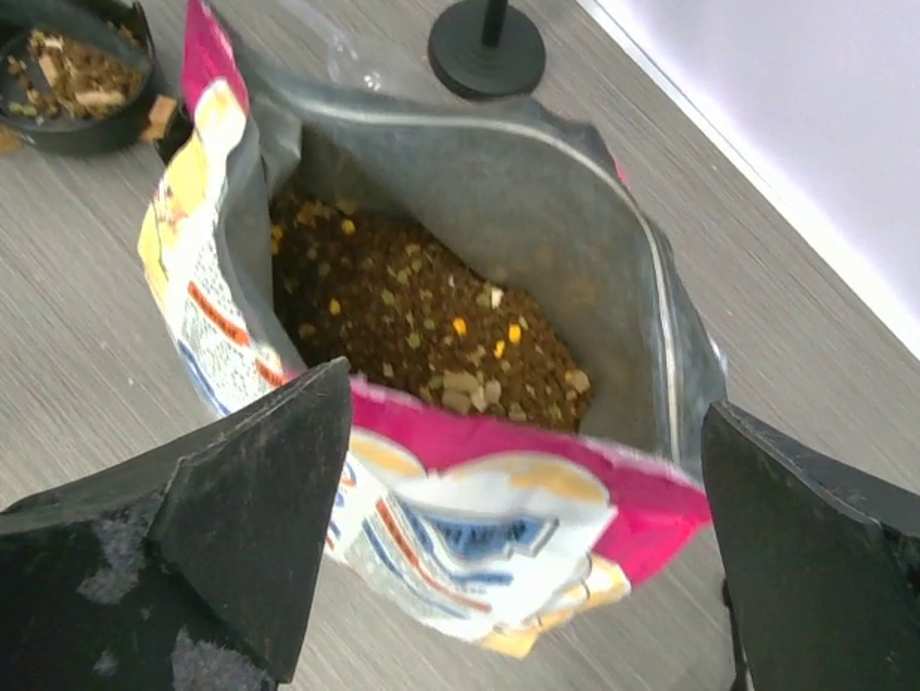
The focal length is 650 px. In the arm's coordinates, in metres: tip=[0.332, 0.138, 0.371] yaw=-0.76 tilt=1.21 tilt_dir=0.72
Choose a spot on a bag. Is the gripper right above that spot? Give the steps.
Bag: pixel (506, 523)
Where the gripper would land: (482, 439)
Gap right in the picture ≈ 0.017 m
Gap up in the picture ≈ -0.022 m
Picture right, in the arm's axes = (cos(yaw), sin(yaw)) = (cos(-0.76), sin(-0.76)) = (0.725, -0.689)
Picture up, in the arm's axes = (-sin(yaw), cos(yaw)) = (0.689, 0.725)
Move = gap right * picture right + gap up * picture up = 0.017 * (0.725, -0.689) + (-0.022) * (0.689, 0.725) = (-0.003, -0.028) m
New position = tip + move = (0.332, 0.138) + (-0.003, -0.028) = (0.329, 0.110) m
Length of the move = sqrt((-0.003)^2 + (-0.028)^2) = 0.028 m
Lined up (within 0.02 m)? 0.028 >= 0.02, so no
